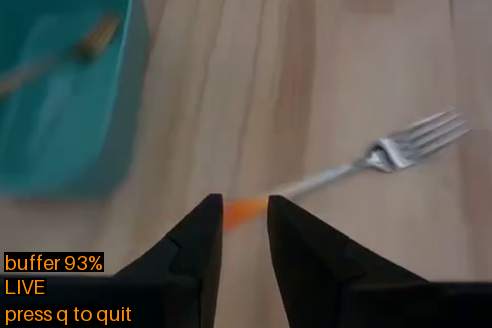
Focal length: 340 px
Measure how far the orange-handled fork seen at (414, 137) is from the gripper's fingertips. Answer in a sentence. Measured from the fingertips, the orange-handled fork seen at (414, 137) is 8.0 inches away.
